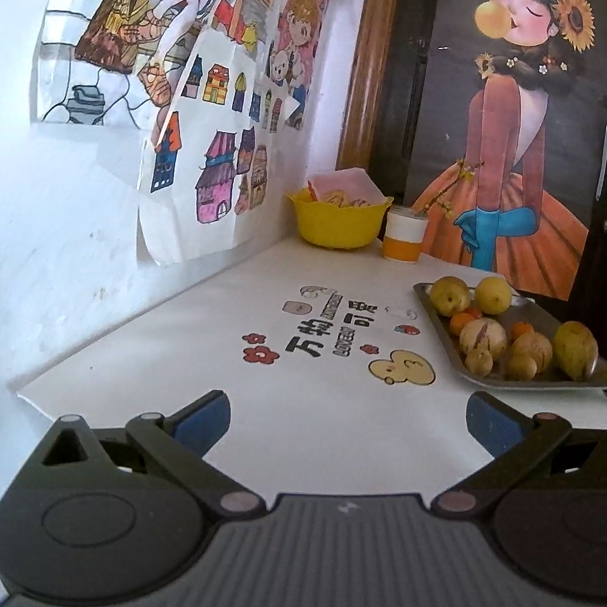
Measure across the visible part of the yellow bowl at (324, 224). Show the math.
Physical size ≈ 17.0 cm
Edges: (295, 215), (381, 225)
Size in pixels = sqrt((381 - 295)^2 + (225 - 215)^2) = 87 px
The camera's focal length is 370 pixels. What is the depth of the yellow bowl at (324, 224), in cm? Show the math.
Depth = focal length * physical size / size in pixels = 370 * 17.0 / 87 = 72.3 cm
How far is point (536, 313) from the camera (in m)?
0.522
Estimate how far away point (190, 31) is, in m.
0.270
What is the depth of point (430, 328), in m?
0.434
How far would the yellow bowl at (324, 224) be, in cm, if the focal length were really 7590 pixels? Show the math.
Depth = focal length * physical size / size in pixels = 7590 * 17.0 / 87 = 1483.1 cm
